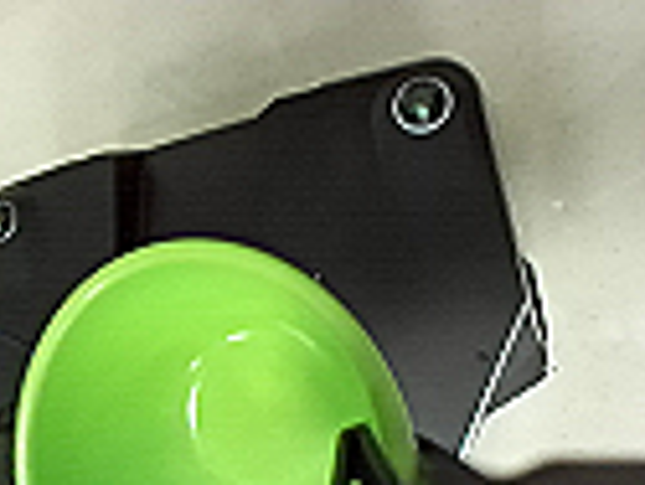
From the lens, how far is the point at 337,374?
0.521 ft

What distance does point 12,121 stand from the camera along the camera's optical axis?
3.243 feet

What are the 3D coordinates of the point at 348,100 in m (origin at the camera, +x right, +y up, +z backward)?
(0.026, 0.142, -0.466)

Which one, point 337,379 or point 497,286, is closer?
point 337,379

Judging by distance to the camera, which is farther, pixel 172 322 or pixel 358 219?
pixel 358 219

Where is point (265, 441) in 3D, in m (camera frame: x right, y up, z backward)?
(-0.020, -0.071, -0.166)

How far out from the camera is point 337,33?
78.2 cm

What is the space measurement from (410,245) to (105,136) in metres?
0.74

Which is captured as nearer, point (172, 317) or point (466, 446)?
point (172, 317)

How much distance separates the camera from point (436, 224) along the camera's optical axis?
42.2 cm

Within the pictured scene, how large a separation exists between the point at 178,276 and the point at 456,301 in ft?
0.99

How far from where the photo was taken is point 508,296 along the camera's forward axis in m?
0.39

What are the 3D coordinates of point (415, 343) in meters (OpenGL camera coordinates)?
(0.081, -0.088, -0.409)

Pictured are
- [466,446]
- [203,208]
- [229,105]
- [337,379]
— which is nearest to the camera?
[337,379]

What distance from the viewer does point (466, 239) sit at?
0.41 meters

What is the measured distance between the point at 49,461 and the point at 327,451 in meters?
0.09

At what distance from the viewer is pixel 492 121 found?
0.69 meters

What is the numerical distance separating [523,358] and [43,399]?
355mm

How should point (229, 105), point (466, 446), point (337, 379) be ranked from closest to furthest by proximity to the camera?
point (337, 379), point (466, 446), point (229, 105)

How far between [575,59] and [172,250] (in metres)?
0.71

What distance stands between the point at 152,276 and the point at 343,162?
1.072 feet

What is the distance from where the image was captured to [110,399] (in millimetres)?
159

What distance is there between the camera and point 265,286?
0.499 feet
